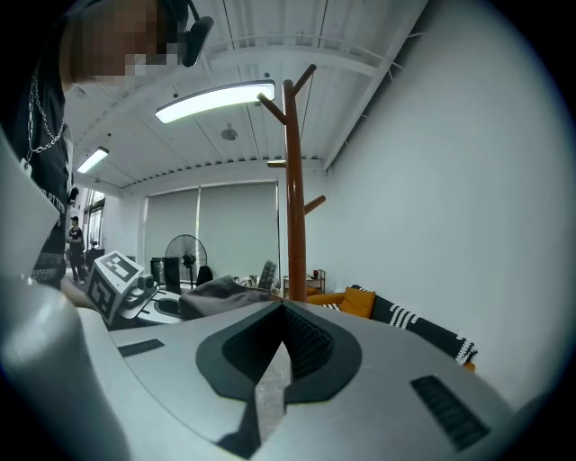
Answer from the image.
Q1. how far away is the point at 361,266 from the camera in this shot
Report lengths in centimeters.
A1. The point at 361,266 sits about 160.7cm away.

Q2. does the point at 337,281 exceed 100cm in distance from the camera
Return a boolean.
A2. True

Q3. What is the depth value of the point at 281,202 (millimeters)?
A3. The camera is 2511mm from the point at 281,202.

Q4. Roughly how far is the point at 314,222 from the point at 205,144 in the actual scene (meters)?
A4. They're about 2.327m apart.

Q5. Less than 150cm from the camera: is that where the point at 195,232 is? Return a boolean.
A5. False

